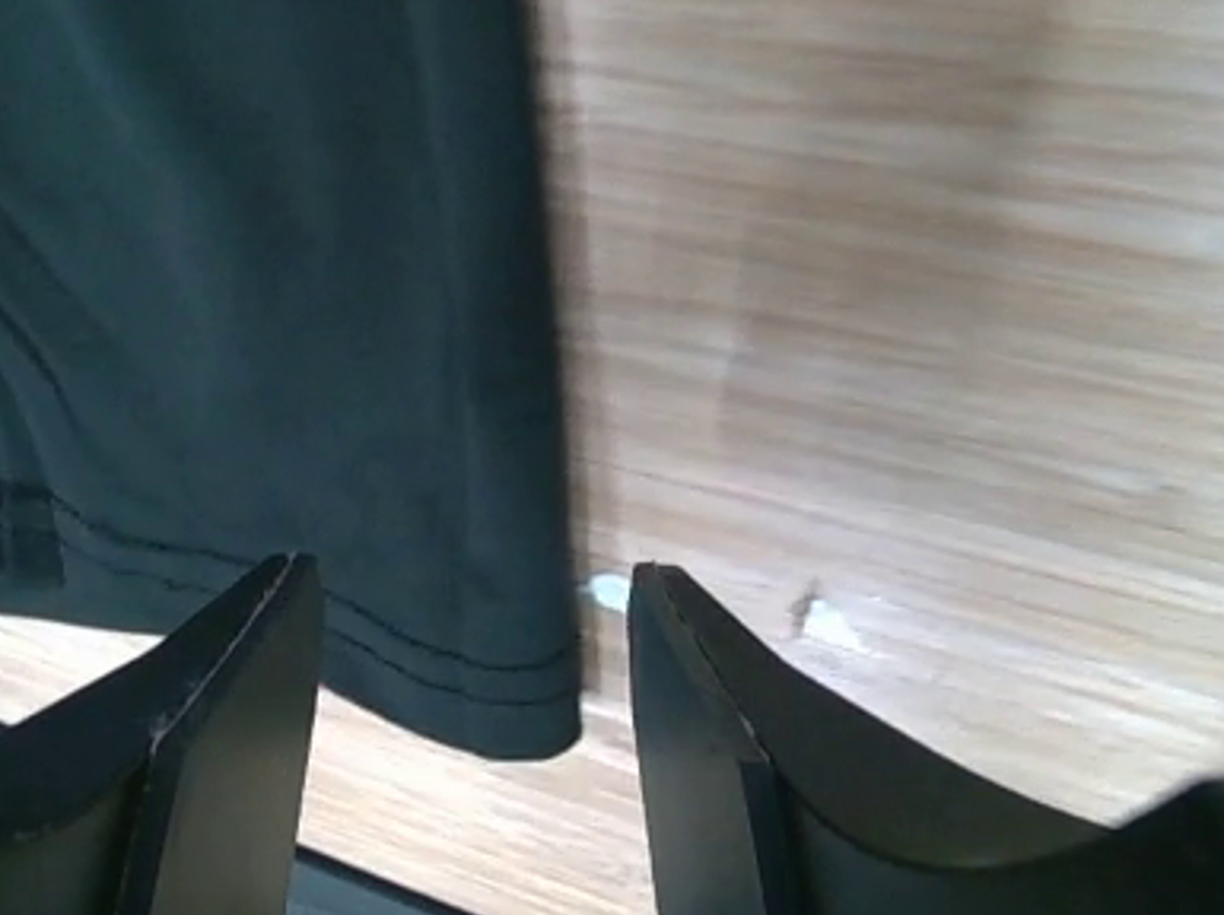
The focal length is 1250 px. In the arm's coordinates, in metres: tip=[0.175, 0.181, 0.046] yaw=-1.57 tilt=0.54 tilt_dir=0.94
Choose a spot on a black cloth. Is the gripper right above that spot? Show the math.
Black cloth: pixel (11, 61)
Spot straight below the gripper: (580, 444)
Error right in the image ≈ -0.091 m
Error up in the image ≈ 0.043 m
Image right, in the arm's axes = (cos(yaw), sin(yaw)) = (cos(-1.57), sin(-1.57)) = (0.001, -1.000)
Image up, in the arm's axes = (-sin(yaw), cos(yaw)) = (1.000, 0.001)
Move = error right × image right + error up × image up = -0.091 × (0.001, -1.000) + 0.043 × (1.000, 0.001) = (0.043, 0.091) m
New position = tip + move = (0.175, 0.181) + (0.043, 0.091) = (0.218, 0.272) m
Distance to move = √(0.043² + 0.091²) = 0.101 m
Lined up (within 0.02 m)? 0.101 ≥ 0.02, so no
